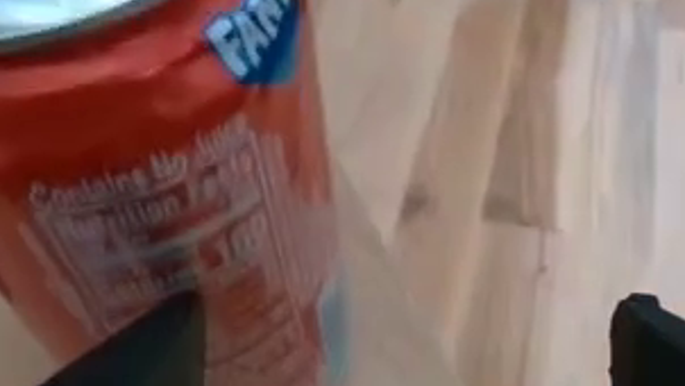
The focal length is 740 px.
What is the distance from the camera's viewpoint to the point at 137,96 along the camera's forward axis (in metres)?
0.094

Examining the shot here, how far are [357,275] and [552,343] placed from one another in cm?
18.3

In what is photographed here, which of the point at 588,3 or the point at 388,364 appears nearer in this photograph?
the point at 388,364

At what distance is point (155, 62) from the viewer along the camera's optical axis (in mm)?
94

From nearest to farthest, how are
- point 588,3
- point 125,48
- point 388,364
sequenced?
point 125,48, point 388,364, point 588,3

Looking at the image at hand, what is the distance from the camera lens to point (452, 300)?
36.7cm

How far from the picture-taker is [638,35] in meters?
0.483

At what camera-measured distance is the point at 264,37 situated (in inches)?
4.14

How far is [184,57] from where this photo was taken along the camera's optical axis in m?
0.096

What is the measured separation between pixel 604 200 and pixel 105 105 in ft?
1.147

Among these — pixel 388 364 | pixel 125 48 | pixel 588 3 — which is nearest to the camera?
pixel 125 48

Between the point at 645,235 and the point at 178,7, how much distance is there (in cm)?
34.0

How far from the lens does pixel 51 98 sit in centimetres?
9.2

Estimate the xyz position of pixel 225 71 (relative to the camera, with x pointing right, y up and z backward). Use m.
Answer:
(-0.016, 0.017, -0.100)

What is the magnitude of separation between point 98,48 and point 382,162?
13.30 inches

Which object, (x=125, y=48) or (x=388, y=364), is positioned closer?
(x=125, y=48)

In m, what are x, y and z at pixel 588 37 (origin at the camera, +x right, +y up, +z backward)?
(0.162, 0.102, -0.484)

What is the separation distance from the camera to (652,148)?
0.419 meters

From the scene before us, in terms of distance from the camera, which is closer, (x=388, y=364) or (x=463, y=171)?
(x=388, y=364)

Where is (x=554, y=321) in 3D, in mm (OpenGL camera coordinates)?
(104, -63, -358)

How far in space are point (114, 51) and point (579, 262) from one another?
1.061 feet

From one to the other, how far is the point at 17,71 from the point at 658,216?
36.4cm

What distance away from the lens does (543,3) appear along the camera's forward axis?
51.1cm
